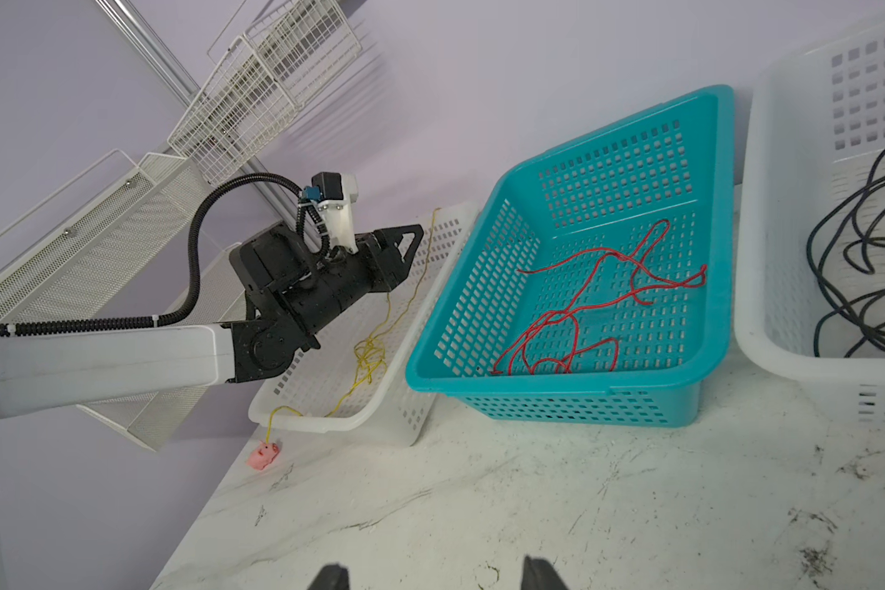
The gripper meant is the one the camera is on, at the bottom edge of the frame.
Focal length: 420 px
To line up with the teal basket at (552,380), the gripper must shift right.
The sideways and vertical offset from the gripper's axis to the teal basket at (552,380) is 9.0 centimeters right and 7.1 centimeters down.
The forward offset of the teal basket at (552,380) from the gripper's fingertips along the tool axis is 19.3 centimeters.
